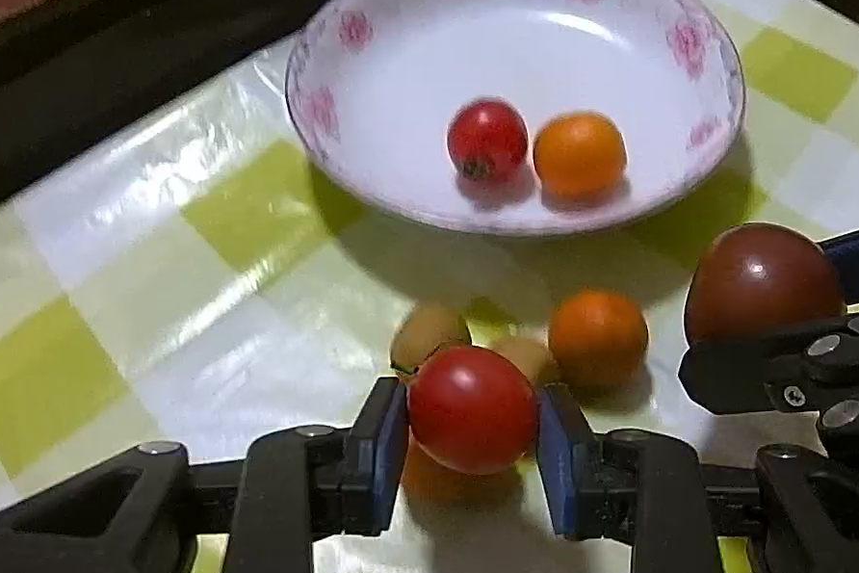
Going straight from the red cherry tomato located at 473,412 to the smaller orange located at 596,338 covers 3.0 inches.
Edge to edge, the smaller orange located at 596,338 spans 1.2 inches.
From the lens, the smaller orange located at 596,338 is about 8.0 inches away.
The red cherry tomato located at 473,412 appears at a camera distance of 5.4 inches.
